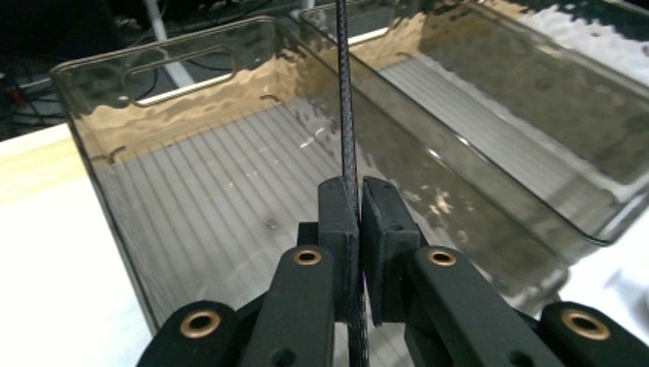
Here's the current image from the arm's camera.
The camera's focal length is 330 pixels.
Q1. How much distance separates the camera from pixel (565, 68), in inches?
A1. 10

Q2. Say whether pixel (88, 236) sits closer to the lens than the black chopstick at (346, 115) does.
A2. no

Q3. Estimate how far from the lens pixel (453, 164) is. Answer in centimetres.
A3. 20

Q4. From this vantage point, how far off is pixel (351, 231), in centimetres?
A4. 8

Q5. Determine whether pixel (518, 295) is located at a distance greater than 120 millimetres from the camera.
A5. yes

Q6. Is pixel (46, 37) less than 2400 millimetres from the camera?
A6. yes

